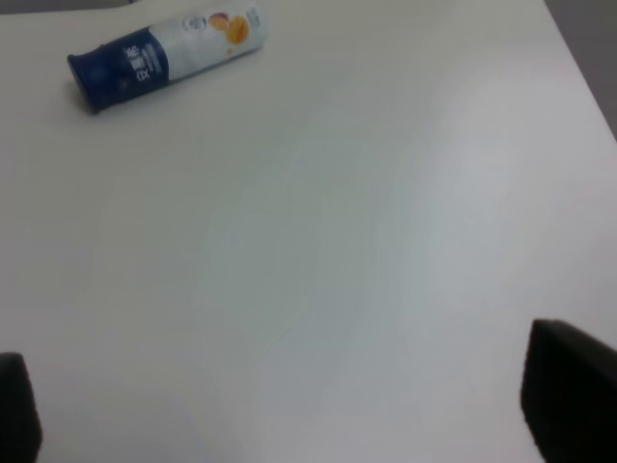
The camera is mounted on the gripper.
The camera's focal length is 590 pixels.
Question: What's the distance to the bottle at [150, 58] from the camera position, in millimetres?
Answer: Approximately 497 mm.

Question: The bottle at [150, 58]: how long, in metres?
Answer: Roughly 0.168 m at its longest.

